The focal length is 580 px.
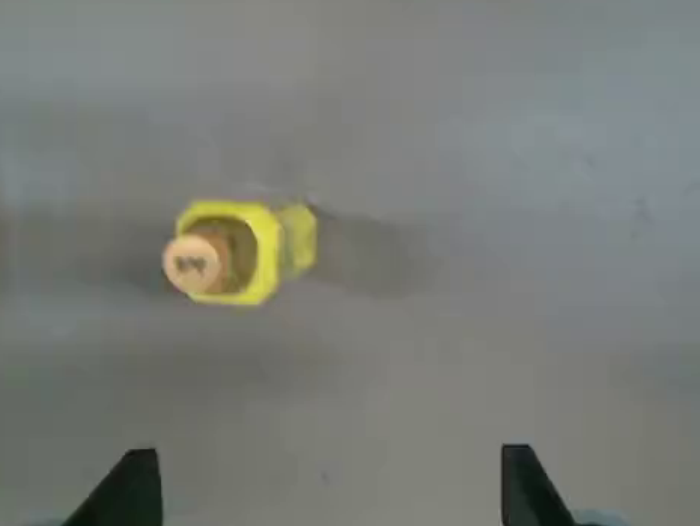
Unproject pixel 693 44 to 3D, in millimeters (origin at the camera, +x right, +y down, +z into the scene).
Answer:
(279, -178, 457)

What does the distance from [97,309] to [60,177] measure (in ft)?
0.40

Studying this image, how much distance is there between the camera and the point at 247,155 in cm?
49.8

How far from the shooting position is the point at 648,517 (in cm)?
50.4

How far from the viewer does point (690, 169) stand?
46.9 centimetres

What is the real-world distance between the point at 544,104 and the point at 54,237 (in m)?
0.44

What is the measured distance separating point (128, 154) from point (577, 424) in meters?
0.45

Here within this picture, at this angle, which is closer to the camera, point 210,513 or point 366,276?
point 366,276

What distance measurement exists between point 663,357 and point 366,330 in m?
0.25

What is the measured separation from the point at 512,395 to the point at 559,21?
0.32 meters

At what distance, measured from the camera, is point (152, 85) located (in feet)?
1.64

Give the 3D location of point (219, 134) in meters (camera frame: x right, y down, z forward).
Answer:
(-0.112, -0.110, 0.498)

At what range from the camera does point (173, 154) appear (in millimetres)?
504

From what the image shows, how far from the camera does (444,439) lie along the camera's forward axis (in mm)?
511

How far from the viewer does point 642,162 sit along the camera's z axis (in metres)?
0.47

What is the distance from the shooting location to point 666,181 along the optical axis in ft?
1.55

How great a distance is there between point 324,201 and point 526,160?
0.17m

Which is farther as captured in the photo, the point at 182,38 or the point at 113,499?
the point at 182,38

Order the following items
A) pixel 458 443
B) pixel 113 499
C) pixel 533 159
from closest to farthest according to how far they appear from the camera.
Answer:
pixel 113 499 < pixel 533 159 < pixel 458 443

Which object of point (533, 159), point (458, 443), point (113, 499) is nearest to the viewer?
point (113, 499)

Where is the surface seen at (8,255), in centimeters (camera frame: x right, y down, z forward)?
(-30.6, -0.7, 52.8)

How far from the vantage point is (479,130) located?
0.48m
